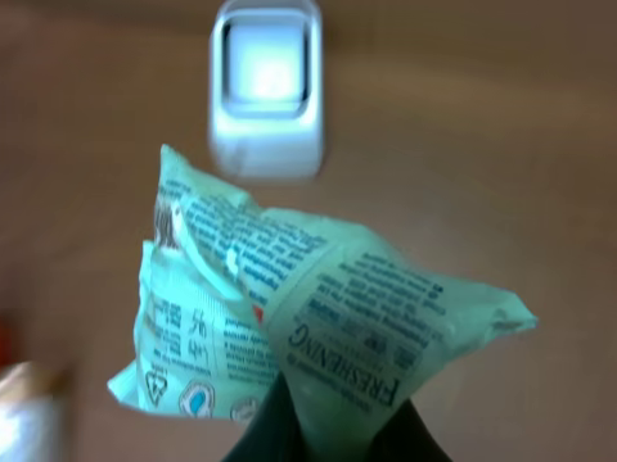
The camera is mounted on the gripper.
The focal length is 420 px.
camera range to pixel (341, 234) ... 87 mm
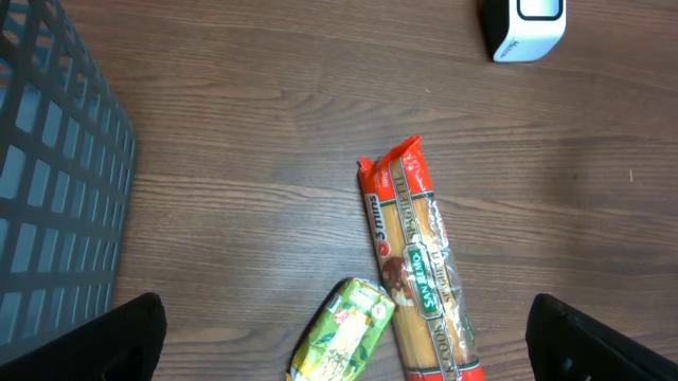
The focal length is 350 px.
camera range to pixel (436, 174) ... 446 mm
